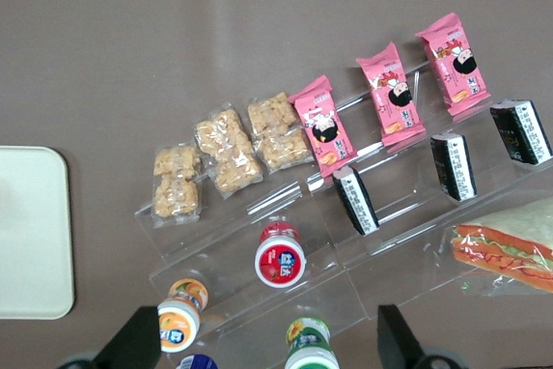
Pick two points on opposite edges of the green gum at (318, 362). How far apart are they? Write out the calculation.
Actual size ≈ 5.2 cm
Edge pixels: (285, 362), (338, 362)
Apparent size = 338 - 285 = 53 px
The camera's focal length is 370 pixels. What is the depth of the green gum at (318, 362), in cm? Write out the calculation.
Distance = focal length * actual size / apparent size = 370 * 5.2 / 53 = 36.3 cm
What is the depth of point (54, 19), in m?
0.522
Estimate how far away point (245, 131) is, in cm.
54.3
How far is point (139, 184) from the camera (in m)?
0.557
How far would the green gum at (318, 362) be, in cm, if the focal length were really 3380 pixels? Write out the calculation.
Distance = focal length * actual size / apparent size = 3380 * 5.2 / 53 = 331.6 cm
